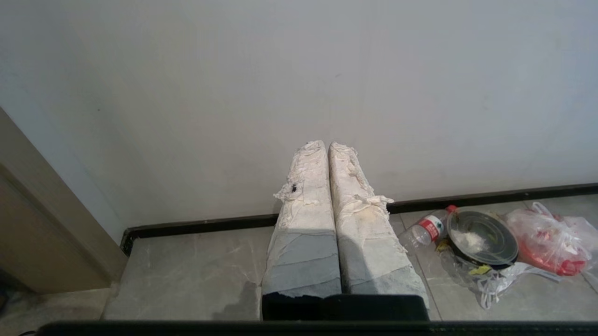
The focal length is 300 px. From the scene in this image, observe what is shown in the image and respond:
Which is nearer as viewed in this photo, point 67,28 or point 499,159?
point 67,28

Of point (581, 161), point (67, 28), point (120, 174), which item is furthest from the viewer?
point (581, 161)

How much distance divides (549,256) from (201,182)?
927mm

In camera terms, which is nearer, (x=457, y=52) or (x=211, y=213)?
(x=457, y=52)

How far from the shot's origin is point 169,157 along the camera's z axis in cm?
71.0

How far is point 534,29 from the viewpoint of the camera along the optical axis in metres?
0.597

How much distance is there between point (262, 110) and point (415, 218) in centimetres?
58.9

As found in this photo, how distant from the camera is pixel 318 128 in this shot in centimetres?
69.8

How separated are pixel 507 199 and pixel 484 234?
0.249 meters

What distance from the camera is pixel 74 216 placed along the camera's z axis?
649 millimetres

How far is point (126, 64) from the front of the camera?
0.552 m

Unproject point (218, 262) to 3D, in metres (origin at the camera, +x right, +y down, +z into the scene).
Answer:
(-0.226, 0.260, 0.832)

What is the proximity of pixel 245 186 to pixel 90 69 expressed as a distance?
1.373ft

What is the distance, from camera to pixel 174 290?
0.774 meters

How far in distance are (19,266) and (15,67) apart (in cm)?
44.0

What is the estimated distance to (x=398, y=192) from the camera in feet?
2.933

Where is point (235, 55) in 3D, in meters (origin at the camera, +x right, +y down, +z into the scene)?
(-0.122, -0.210, 0.563)

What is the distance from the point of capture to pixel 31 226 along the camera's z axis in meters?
0.585

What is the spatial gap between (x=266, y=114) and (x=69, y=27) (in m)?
0.369

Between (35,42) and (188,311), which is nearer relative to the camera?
(35,42)

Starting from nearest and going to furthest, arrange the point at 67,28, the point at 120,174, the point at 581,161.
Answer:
the point at 67,28, the point at 120,174, the point at 581,161

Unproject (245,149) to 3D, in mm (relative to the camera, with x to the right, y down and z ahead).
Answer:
(-131, -45, 716)

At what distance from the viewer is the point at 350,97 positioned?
65.2 centimetres
